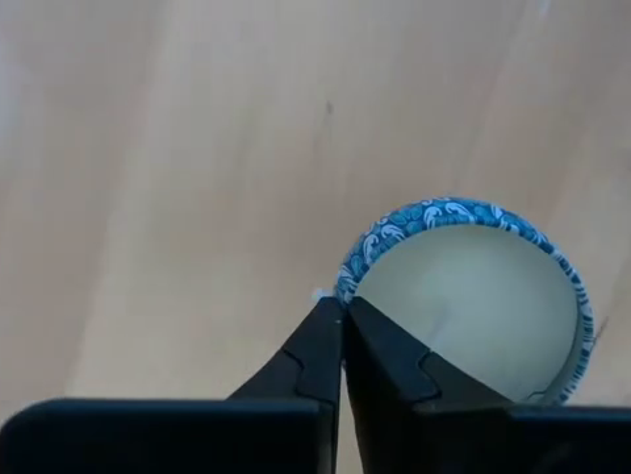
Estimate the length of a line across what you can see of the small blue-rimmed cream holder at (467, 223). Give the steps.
Actual size ≈ 6.0 cm
Edge pixels: (371, 225), (590, 350)
Apparent size = √((590 − 371)² + (350 − 225)²) = 252 px
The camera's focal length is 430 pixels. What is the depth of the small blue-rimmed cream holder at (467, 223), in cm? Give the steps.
Distance from the camera = focal length × actual size / apparent size = 430 × 6.0 / 252 = 10.2 cm
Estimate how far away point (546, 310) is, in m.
0.104
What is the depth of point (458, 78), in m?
0.183
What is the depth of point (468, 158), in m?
0.190
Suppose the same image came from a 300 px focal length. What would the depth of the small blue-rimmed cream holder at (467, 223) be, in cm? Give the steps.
Distance from the camera = focal length × actual size / apparent size = 300 × 6.0 / 252 = 7.1 cm
